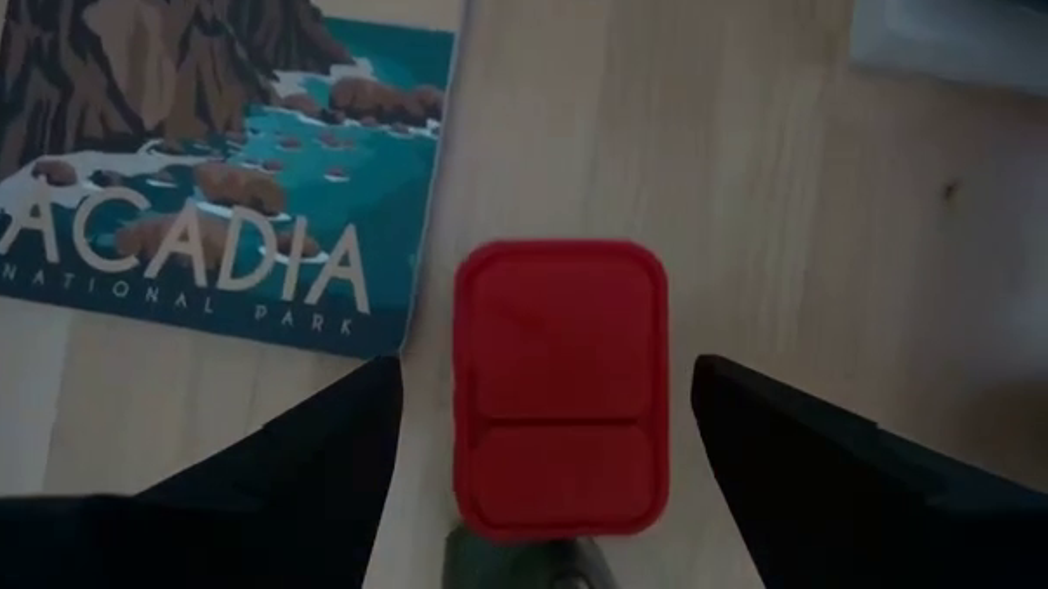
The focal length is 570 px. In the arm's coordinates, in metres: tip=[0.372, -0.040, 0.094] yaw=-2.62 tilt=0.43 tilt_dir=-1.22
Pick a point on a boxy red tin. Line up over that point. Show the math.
Boxy red tin: pixel (562, 386)
Where the gripper would land: (542, 369)
Error right in the picture ≈ 0.003 m
Error up in the picture ≈ -0.004 m
Picture right, in the arm's axes = (cos(yaw), sin(yaw)) = (cos(-2.62), sin(-2.62)) = (-0.867, -0.498)
Picture up, in the arm's axes = (-sin(yaw), cos(yaw)) = (0.498, -0.867)
Move = error right * picture right + error up * picture up = 0.003 * (-0.867, -0.498) + (-0.004) * (0.498, -0.867) = (-0.005, 0.002) m
Target = tip + move = (0.372, -0.040) + (-0.005, 0.002) = (0.367, -0.038) m
Distance to move = sqrt((-0.005)^2 + 0.002^2) = 0.005 m
Lined up before moving (within 0.02 m)? 0.005 < 0.02, so yes
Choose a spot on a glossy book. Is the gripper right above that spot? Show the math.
Glossy book: pixel (214, 155)
Where the gripper would land: (542, 369)
Error right in the picture ≈ -0.100 m
Error up in the picture ≈ 0.065 m
Picture right, in the arm's axes = (cos(yaw), sin(yaw)) = (cos(-2.62), sin(-2.62)) = (-0.867, -0.498)
Picture up, in the arm's axes = (-sin(yaw), cos(yaw)) = (0.498, -0.867)
Move = error right * picture right + error up * picture up = -0.100 * (-0.867, -0.498) + 0.065 * (0.498, -0.867) = (0.119, -0.007) m
Target = tip + move = (0.372, -0.040) + (0.119, -0.007) = (0.491, -0.047) m
Distance to move = sqrt(0.119^2 + (-0.007)^2) = 0.119 m
Lined up (within 0.02 m)? 0.119 >= 0.02, so no
